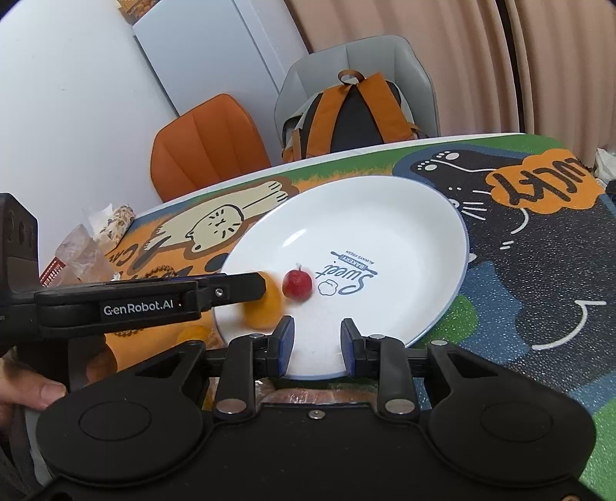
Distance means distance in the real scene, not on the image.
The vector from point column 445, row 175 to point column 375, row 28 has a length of 121.8 centimeters.
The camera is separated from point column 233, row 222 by 40.5 centimeters.
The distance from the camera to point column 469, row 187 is 27.2 centimeters.
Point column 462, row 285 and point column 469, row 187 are 13.4 centimeters apart.
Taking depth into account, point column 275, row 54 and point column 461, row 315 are 104.1 centimeters apart.
